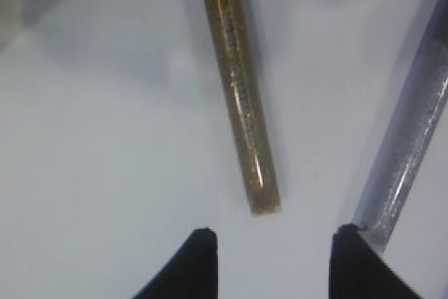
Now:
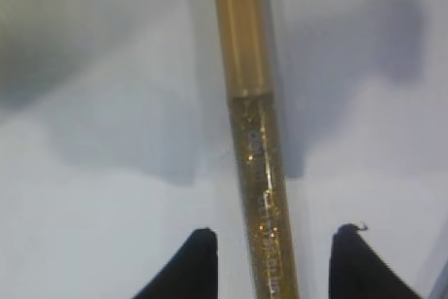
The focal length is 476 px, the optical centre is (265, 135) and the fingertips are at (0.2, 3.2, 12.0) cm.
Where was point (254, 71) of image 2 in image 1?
out of view
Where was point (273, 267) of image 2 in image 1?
[248, 124]
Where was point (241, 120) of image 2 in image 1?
[213, 3]
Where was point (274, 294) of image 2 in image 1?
[251, 148]
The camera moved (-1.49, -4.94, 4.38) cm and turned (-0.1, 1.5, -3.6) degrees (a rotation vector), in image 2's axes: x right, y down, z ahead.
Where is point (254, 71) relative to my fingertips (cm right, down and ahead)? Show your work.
In image 1: out of view, so can't triangulate
Depth ~ 14.2 cm
Right of the camera = (x - centre x) * depth / focal length = (254 - 265) * 14.2 / 476 = -0.3 cm
Down from the camera = (y - centre y) * depth / focal length = (71 - 135) * 14.2 / 476 = -1.9 cm
Offset = (right, down, depth) - fingertips = (-0.3, -1.9, 14.2) - (0.2, 3.2, 12.0) = (-0.5, -5.1, 2.2) cm
If I closed now, would that point be between the fingertips? no
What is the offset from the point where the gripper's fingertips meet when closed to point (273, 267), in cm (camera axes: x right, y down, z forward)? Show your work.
In image 1: (248, 124)
Lens distortion: small
Corrected for the turn = (248, 124) rotated by (0.1, -1.5, 3.6) degrees = (236, 122)
Shift in y = 122 - 267 = -145 px
Pixels from centre = 122 - 135 = -13 px
Depth = (focal length * move down - pixels from centre * move ahead) / shift = (476 * (-4.94) - (-13) * 4.38) / (-145) = (-2351.44 - (-56.94)) / (-145) = -2294.5 / (-145) = 15.8 cm
Right of the camera = (x - centre x) * depth / focal length = (273 - 265) * 15.8 / 476 = 0.3 cm
Down from the camera = (y - centre y) * depth / focal length = (267 - 135) * 15.8 / 476 = 4.4 cm
Offset = (right, down, depth) - fingertips = (0.3, 4.4, 15.8) - (0.2, 3.2, 12.0) = (0.1, 1.2, 3.8) cm
If I closed now, would that point be between the fingertips? no
